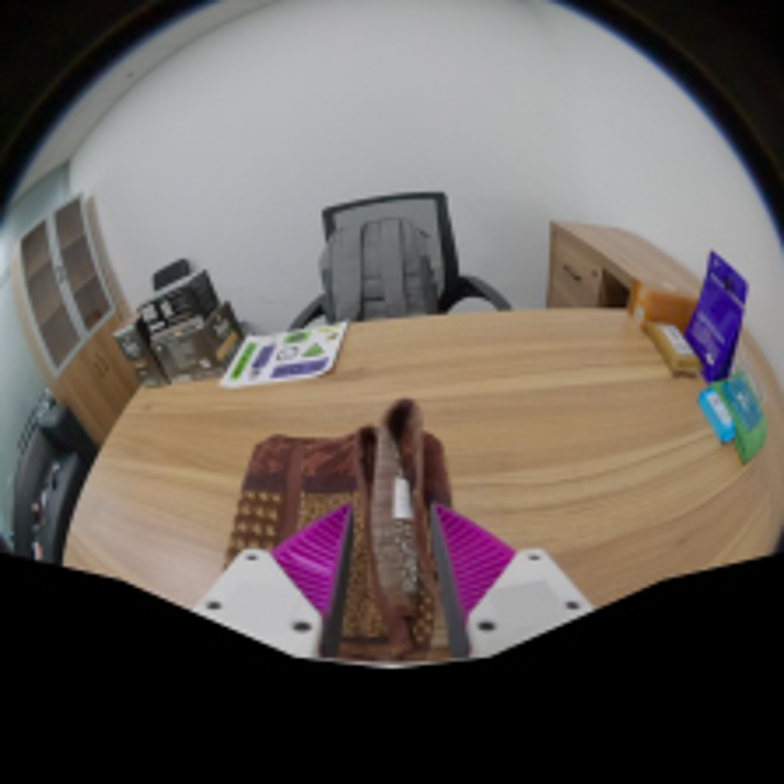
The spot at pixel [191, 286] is 15.6 cm above the work surface.
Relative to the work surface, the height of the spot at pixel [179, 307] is 13.4 cm.
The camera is 23.9 cm above the work surface.
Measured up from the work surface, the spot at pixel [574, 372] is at 0.0 cm.
